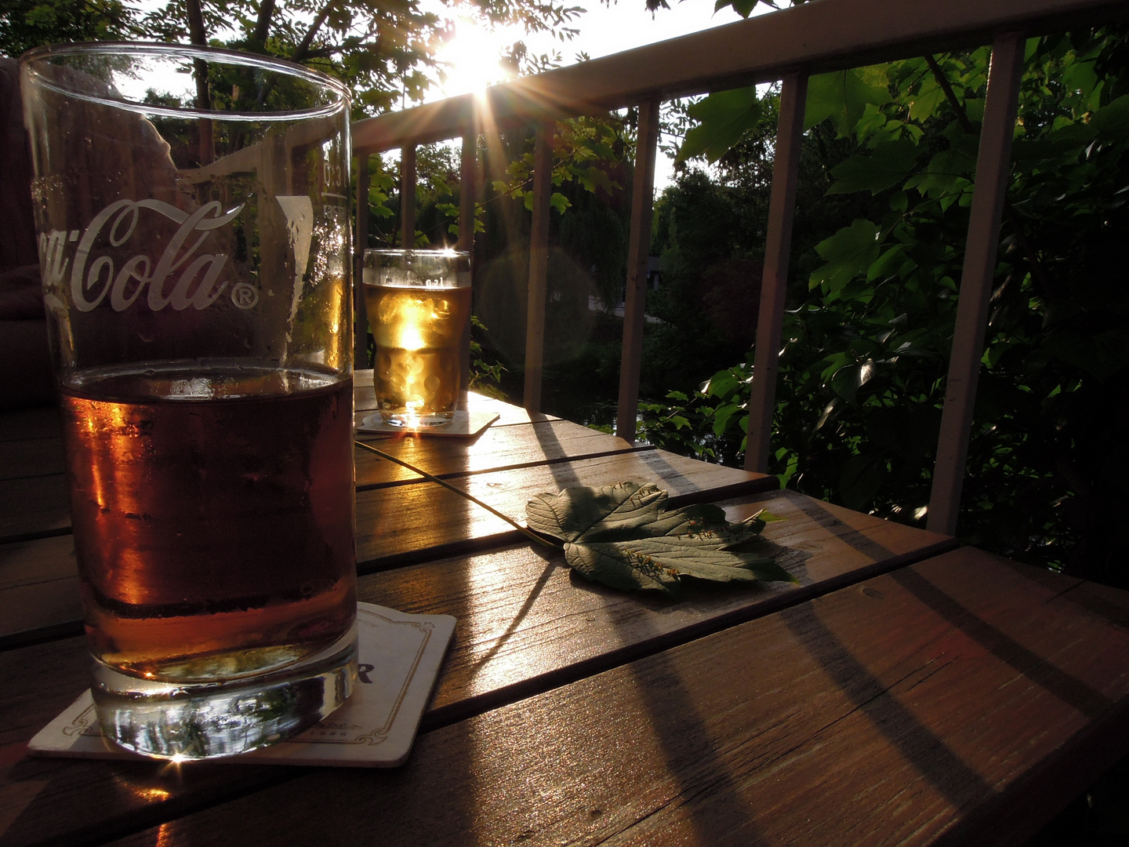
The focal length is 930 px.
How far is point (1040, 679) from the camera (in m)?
0.256
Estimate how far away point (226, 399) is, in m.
0.200
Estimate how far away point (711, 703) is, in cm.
23.7
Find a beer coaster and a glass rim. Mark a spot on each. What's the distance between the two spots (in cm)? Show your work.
Beer coaster: pixel (336, 736), depth ≈ 21.3 cm
Glass rim: pixel (186, 53), depth ≈ 20.7 cm
Gap in the image plane ≈ 15.8 cm
Depth gap = 21.3 − 20.7 = 0.6 cm
Total distance = √(gap in the image plane² + depth gap²) = √(15.8² + 0.6²) = 15.8 cm
